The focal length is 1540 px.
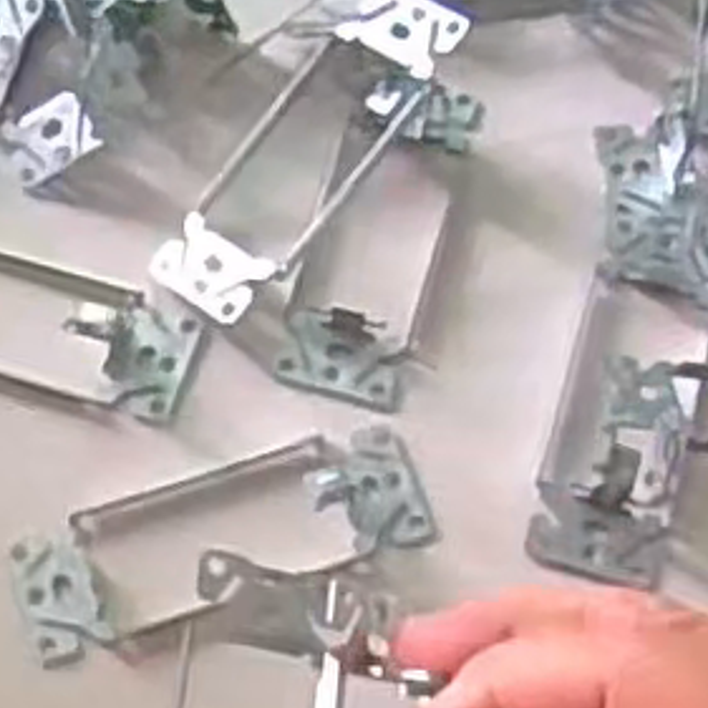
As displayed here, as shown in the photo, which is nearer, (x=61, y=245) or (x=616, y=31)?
(x=61, y=245)

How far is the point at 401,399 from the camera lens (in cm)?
41.5

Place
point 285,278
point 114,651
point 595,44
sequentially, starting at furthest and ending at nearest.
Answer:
1. point 595,44
2. point 285,278
3. point 114,651

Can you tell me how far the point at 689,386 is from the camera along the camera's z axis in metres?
0.415

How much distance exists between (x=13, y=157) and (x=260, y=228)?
0.076m

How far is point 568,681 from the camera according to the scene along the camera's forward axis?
11.59 inches

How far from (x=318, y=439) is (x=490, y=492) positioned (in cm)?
4.6

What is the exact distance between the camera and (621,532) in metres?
0.401

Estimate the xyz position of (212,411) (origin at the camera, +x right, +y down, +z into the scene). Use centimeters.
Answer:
(-3.8, 1.5, 41.1)

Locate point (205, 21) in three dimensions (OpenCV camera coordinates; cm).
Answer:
(-4.5, -10.0, 46.6)

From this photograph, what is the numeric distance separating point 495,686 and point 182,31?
24.3 cm

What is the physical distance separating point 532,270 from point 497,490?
6.7 centimetres

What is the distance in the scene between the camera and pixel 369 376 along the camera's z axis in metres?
0.417

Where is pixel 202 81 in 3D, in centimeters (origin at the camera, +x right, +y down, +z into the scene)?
(-4.5, -8.0, 45.7)

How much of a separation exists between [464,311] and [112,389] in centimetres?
9.9

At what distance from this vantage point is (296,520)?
39.7 cm

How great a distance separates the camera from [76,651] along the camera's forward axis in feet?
1.241

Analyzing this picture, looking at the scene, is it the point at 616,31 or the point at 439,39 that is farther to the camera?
the point at 616,31

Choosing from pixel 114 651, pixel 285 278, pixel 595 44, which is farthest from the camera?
pixel 595 44

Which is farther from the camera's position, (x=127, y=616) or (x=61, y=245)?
(x=61, y=245)

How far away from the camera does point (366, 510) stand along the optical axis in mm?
400

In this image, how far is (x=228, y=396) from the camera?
1.356 ft

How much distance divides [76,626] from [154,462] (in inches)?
1.92
